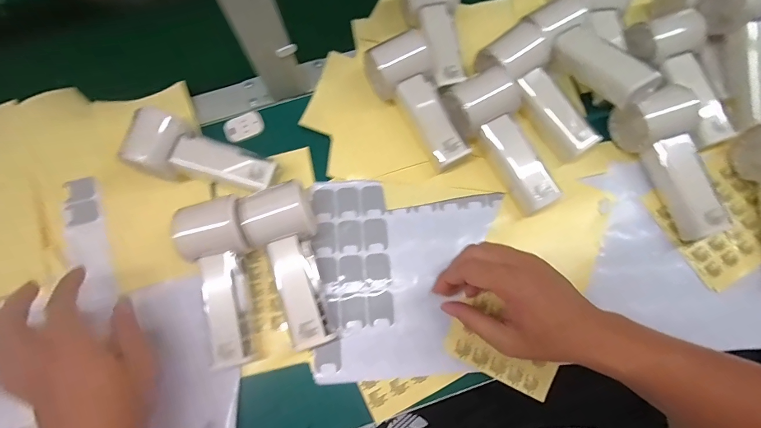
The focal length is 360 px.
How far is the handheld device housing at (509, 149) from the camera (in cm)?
36.5
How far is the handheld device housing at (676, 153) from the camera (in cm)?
35.8
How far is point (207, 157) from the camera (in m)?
0.342
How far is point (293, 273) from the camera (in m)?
0.309
